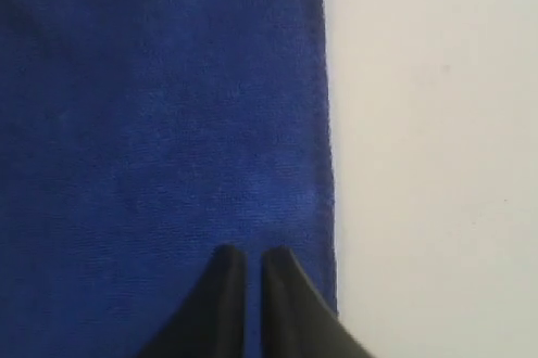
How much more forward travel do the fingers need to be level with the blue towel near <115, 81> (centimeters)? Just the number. 9.3
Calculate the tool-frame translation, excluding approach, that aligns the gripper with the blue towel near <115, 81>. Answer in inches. 1.9 to the left and 1.0 up
